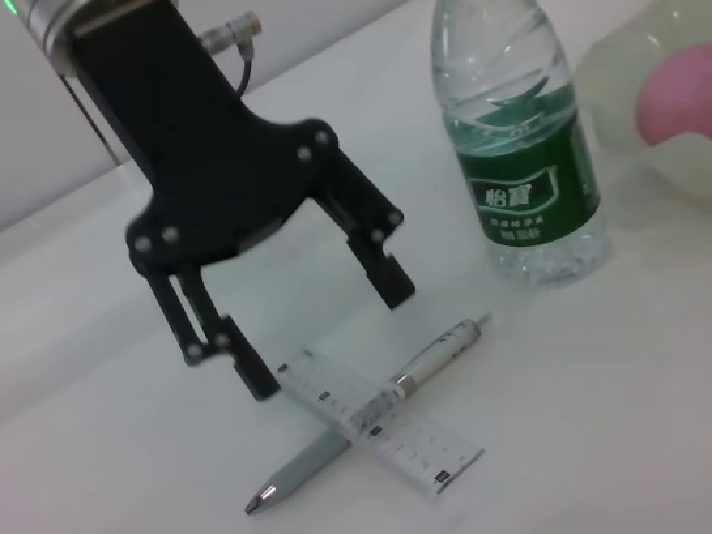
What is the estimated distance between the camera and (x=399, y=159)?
0.585 m

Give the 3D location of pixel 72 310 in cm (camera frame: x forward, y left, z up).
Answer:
(59.4, 21.3, -3.2)

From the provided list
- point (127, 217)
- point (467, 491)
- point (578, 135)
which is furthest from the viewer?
point (127, 217)

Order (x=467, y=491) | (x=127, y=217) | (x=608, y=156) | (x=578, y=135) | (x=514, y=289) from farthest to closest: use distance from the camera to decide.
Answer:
(x=127, y=217), (x=608, y=156), (x=514, y=289), (x=578, y=135), (x=467, y=491)

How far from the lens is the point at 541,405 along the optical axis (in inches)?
13.75

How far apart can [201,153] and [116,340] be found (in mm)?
275

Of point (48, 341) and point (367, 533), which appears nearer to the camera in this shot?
point (367, 533)

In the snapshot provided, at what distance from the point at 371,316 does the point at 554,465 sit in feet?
0.500

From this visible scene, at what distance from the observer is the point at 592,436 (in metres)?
0.326

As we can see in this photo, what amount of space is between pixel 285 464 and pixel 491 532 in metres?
0.112

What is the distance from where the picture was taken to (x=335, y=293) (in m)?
0.479

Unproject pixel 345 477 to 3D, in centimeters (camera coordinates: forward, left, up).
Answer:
(35.9, 0.5, -9.5)

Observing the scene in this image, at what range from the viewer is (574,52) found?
24.20 inches

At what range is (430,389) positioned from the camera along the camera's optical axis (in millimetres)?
383

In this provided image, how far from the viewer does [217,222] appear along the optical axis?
295mm

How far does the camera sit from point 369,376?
0.406 m

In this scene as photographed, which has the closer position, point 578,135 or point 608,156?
point 578,135

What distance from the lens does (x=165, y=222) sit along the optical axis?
0.963ft

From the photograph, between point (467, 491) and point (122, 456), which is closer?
point (467, 491)

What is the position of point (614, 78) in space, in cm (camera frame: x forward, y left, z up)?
(45.5, -14.6, 10.7)

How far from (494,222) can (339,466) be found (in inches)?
5.52

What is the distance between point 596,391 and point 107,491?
251mm

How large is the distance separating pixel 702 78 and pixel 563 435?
0.197m
